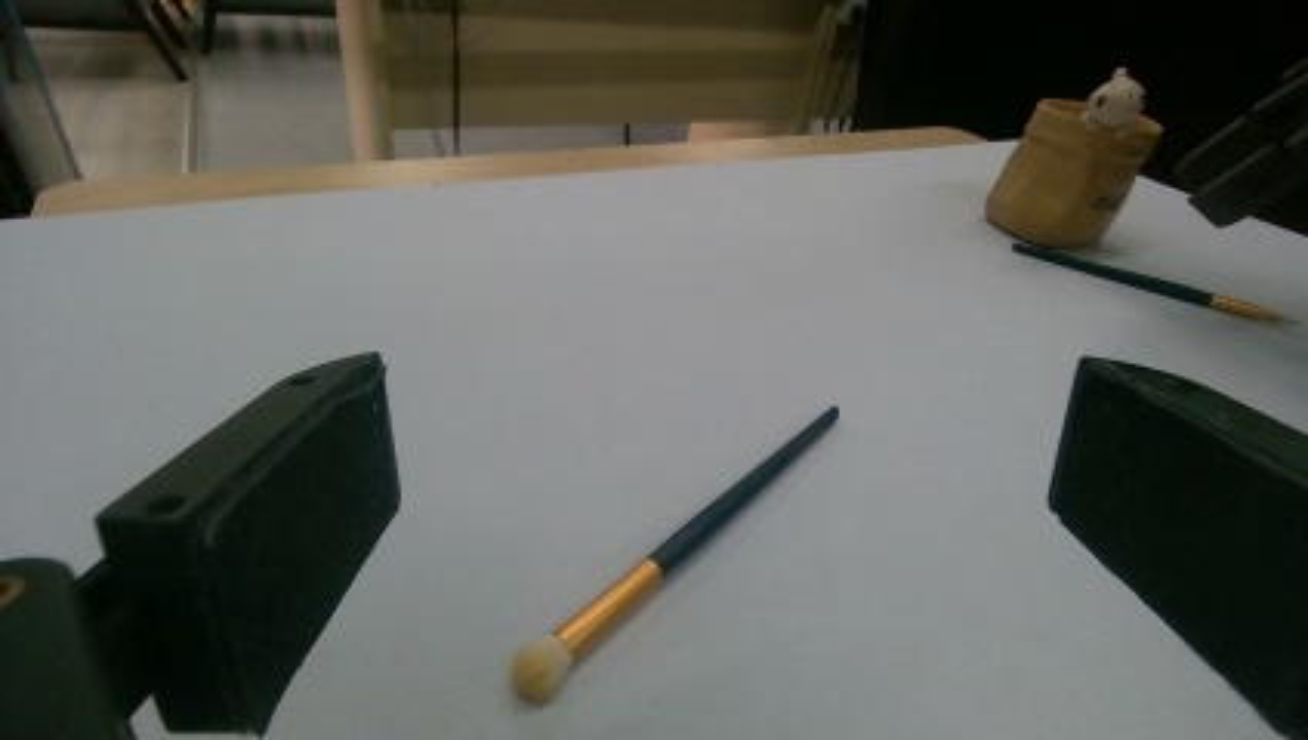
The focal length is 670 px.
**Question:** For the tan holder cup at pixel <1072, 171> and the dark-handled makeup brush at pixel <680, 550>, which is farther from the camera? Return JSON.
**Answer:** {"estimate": "tan holder cup"}

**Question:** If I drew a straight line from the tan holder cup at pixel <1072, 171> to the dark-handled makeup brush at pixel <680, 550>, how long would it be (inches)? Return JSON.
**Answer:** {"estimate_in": 15}

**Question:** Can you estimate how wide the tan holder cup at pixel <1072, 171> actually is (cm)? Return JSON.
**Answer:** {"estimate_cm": 7}

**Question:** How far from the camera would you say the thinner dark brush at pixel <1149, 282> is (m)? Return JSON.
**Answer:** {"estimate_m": 0.39}

